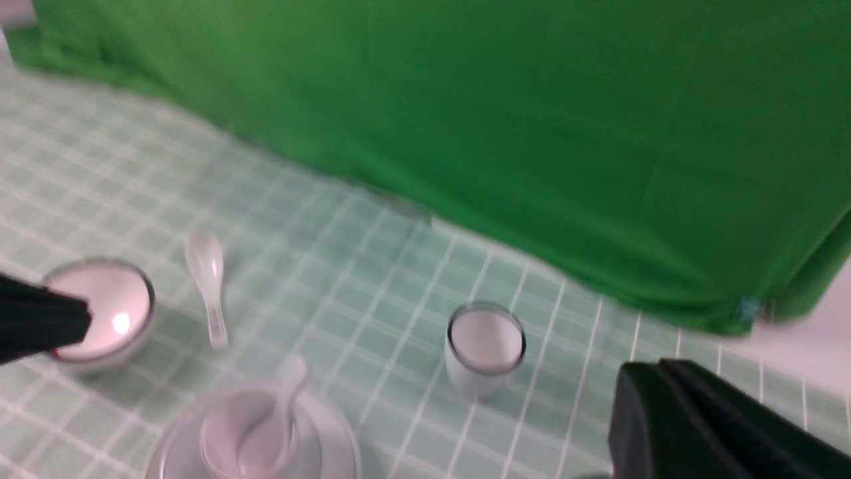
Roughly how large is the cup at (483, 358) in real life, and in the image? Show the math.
True span ≈ 9.7 cm
Endpoints: (478, 398), (491, 303)
Span in pixels = √((491 - 478)² + (398 - 303)²) = 96 px
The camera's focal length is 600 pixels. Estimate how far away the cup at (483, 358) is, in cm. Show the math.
Depth = focal length · true span / span in pixels = 600 · 9.7 / 96 = 60.6 cm
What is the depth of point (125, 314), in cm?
58.8
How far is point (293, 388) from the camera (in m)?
0.57
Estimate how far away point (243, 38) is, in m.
0.72
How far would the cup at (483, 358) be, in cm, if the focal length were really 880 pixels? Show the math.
Depth = focal length · true span / span in pixels = 880 · 9.7 / 96 = 88.9 cm
